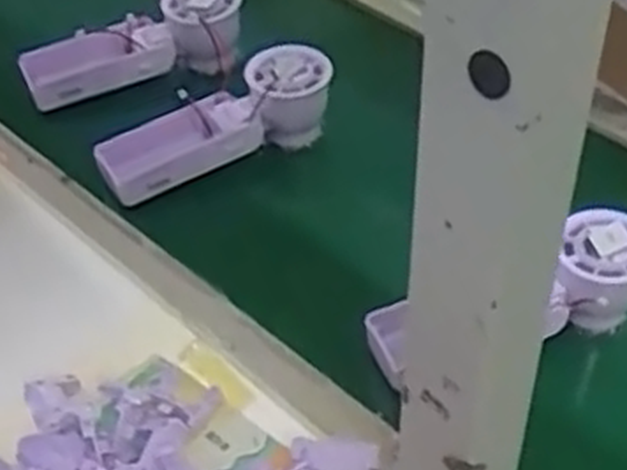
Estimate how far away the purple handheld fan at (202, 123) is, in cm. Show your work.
Edge pixels: (95, 161), (332, 77)
Physical size ≈ 17.8 cm
Apparent size = sqrt((332 - 95)^2 + (161 - 77)^2) = 251 px
Focal length ≈ 1040 px
Depth = focal length * physical size / apparent size = 1040 * 17.8 / 251 = 73.8 cm
